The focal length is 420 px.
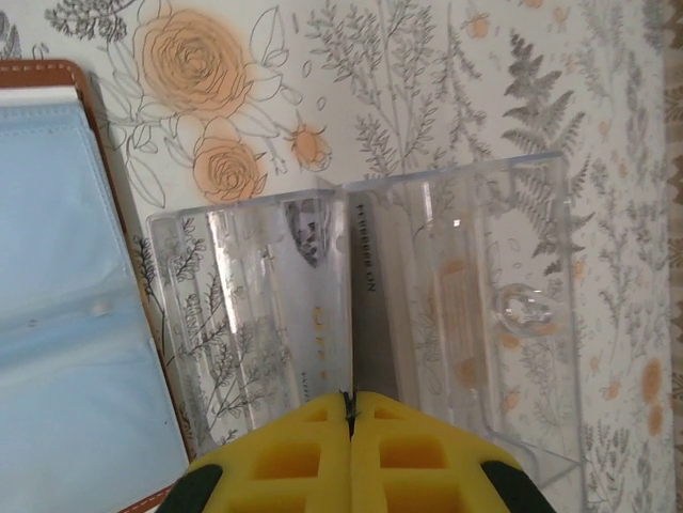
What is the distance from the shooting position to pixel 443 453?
68 mm

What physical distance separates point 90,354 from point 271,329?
0.225ft

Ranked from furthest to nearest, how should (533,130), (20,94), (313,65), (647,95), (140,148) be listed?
(647,95) → (533,130) → (313,65) → (140,148) → (20,94)

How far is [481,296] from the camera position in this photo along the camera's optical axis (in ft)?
0.818

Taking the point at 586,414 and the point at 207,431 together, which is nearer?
the point at 207,431

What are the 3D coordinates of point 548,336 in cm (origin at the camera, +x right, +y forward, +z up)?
(14.1, 28.6, -5.5)

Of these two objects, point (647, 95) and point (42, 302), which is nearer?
point (42, 302)

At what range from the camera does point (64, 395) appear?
13.0cm

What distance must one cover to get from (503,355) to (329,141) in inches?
6.79

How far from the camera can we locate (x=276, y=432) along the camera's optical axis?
0.074 meters

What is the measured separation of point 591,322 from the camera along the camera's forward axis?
31.5cm

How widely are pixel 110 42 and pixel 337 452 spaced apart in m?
0.153

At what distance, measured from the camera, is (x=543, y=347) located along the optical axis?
0.284 m

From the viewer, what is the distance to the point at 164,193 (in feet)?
0.509

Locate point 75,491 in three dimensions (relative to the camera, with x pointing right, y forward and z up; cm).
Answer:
(-8.6, 13.2, -7.5)

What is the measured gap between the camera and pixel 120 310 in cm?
14.0

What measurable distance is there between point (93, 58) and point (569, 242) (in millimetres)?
294

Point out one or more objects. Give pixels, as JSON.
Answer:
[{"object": "grey card", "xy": [372, 310]}]
